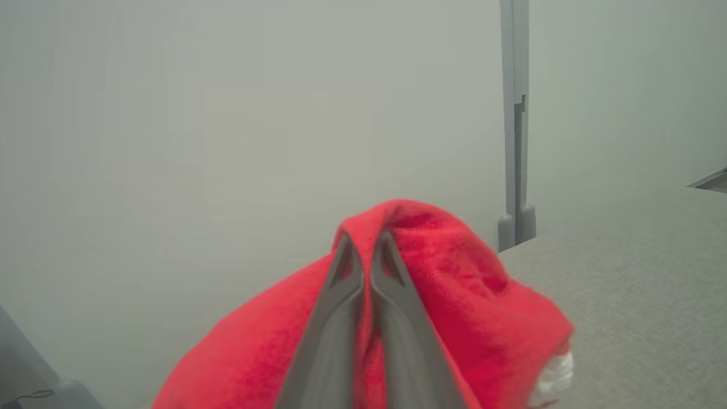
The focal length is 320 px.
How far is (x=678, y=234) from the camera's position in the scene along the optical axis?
364 millimetres

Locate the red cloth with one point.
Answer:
(470, 292)

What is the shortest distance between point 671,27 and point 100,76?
1172mm

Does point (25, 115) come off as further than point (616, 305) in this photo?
Yes

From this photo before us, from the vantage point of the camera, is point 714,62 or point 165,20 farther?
point 714,62

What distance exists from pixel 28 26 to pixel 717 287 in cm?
82.4

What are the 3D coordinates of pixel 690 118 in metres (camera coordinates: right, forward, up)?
(0.943, 0.869, 0.252)

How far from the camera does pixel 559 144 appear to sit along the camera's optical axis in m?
0.73

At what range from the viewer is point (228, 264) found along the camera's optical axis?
576 millimetres

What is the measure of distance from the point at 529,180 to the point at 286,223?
555mm

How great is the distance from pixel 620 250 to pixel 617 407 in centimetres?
22.1

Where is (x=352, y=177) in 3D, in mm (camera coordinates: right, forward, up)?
(-20, 599, 51)

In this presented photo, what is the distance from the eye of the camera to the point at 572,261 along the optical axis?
0.37 m

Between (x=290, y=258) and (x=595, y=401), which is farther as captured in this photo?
(x=290, y=258)

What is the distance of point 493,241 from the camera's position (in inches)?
30.08

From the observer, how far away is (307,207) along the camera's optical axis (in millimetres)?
591

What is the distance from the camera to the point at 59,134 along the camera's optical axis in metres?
0.44

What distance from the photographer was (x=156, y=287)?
54.9 cm
